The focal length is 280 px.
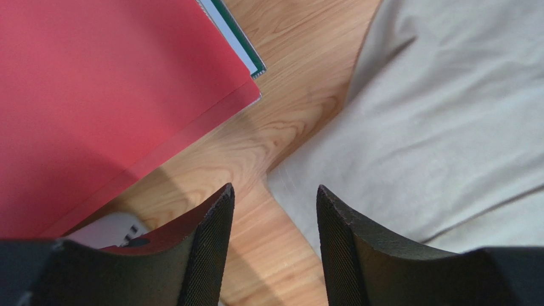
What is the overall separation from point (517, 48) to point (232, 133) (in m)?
0.209

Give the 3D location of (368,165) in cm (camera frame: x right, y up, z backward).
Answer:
(7.5, -0.8, -22.4)

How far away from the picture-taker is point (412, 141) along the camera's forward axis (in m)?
0.215

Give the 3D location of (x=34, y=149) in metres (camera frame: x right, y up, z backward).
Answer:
(-0.155, 0.004, -0.175)

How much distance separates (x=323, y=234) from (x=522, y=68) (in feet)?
0.642

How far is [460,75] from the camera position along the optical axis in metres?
0.195

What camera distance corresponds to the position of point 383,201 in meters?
0.237

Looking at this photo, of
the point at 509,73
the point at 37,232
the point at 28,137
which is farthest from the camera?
the point at 37,232

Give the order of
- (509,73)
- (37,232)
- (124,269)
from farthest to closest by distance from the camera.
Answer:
(37,232)
(509,73)
(124,269)

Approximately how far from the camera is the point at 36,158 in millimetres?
179

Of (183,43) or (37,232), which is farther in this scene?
(37,232)

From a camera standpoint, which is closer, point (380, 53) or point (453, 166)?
point (380, 53)

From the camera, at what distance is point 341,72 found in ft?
0.641

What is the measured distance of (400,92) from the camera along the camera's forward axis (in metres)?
0.201

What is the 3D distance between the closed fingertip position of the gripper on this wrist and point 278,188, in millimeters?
84

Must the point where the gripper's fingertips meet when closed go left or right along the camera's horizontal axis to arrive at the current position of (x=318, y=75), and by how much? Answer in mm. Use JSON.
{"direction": "right", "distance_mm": 31}

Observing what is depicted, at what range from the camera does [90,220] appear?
9.40 inches

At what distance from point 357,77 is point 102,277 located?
0.192 meters

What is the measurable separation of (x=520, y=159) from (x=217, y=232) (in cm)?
25.0

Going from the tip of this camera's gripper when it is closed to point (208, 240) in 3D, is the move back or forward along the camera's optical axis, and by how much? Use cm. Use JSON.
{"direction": "back", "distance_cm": 5.9}

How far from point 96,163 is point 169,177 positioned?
0.055 metres

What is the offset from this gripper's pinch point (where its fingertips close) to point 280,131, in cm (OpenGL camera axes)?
(0.4, 3.7, -6.4)

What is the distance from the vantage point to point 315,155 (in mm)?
221

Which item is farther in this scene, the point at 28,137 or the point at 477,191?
the point at 477,191

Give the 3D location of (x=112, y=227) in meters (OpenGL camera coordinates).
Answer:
(-0.124, -0.054, -0.208)

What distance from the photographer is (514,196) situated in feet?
0.769

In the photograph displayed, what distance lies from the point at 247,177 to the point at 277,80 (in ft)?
0.270
